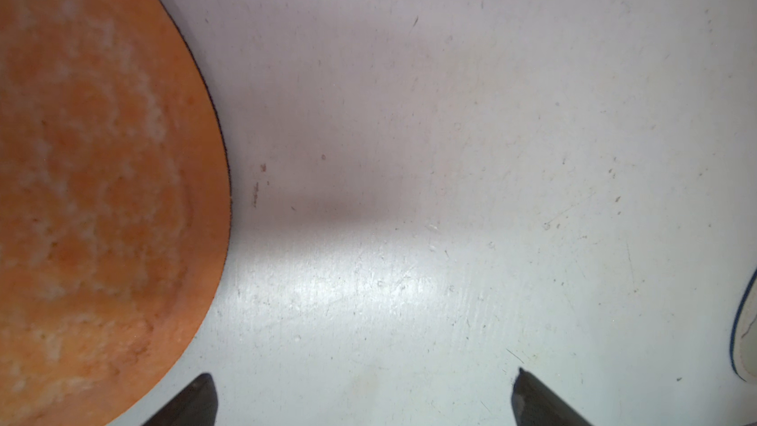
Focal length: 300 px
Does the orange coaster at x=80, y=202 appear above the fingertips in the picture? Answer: yes
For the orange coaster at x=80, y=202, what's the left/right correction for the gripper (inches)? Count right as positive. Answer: -3.9
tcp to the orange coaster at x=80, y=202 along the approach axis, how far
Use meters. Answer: 0.036
